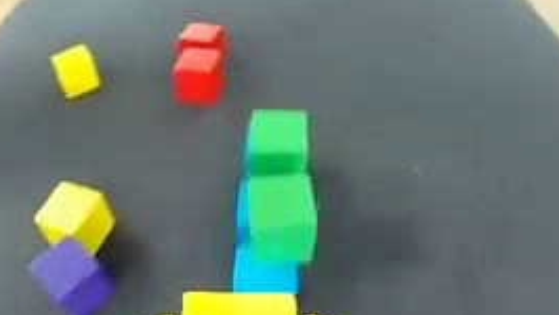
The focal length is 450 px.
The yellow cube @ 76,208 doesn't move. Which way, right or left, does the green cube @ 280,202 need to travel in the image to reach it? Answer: left
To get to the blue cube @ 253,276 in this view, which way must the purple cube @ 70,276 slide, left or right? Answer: right
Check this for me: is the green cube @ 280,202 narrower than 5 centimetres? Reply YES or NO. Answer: YES
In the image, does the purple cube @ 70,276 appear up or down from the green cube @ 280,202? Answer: down
